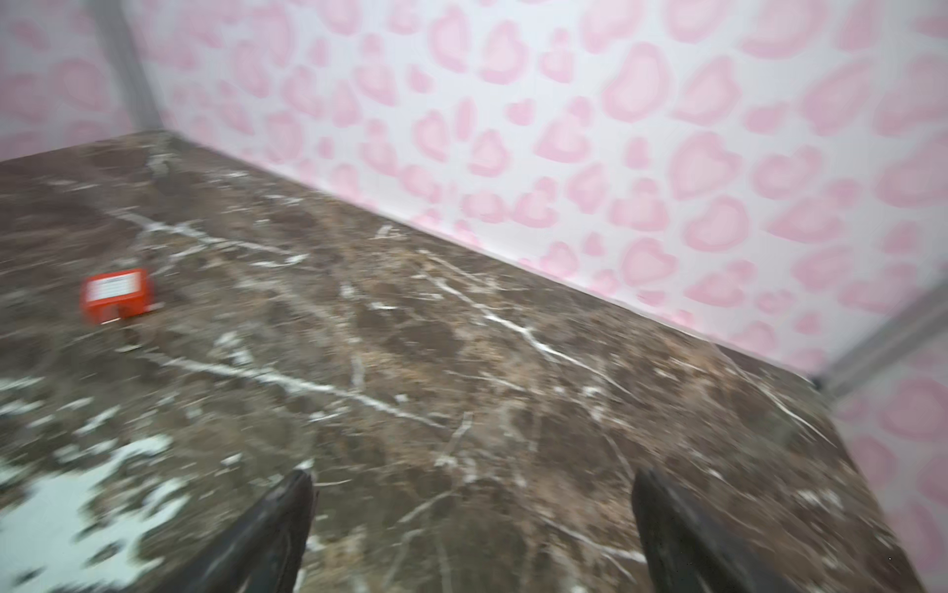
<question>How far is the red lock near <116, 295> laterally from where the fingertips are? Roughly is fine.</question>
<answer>13 in left.</answer>
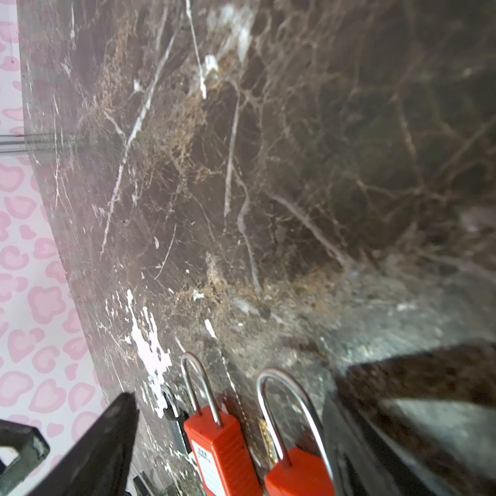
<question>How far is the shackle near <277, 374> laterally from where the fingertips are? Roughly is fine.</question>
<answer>1 in right.</answer>
